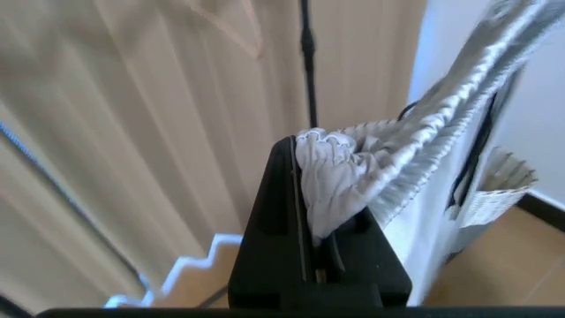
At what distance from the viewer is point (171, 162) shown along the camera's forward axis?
0.875 metres

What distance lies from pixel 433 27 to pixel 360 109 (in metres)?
0.409

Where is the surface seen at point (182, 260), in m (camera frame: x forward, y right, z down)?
(1.107, -0.366, 0.403)

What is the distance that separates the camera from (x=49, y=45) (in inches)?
22.49

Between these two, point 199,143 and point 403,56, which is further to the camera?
point 403,56

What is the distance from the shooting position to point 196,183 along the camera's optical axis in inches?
37.55

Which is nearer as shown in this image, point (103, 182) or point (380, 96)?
point (103, 182)

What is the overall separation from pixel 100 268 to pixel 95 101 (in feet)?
1.833

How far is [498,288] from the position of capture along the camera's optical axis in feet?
2.917

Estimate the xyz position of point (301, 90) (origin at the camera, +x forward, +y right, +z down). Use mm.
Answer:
(949, 80, -217)

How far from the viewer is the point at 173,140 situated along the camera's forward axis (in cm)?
83.9

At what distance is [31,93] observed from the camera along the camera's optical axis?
59.9cm

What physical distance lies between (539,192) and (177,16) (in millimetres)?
1352

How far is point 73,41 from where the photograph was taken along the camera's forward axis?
0.571 metres

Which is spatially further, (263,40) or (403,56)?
(403,56)

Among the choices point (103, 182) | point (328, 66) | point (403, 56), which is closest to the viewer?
point (103, 182)

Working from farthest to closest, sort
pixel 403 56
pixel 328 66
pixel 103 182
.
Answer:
pixel 403 56 > pixel 328 66 > pixel 103 182

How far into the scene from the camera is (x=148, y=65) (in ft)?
2.290

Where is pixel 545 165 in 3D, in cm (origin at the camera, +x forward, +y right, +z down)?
(104.1, 99.2, 3.7)

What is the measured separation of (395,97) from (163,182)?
1.024 metres

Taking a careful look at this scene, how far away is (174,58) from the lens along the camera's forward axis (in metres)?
0.684

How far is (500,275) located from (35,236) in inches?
55.33

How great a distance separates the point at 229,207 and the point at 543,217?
115.0 cm
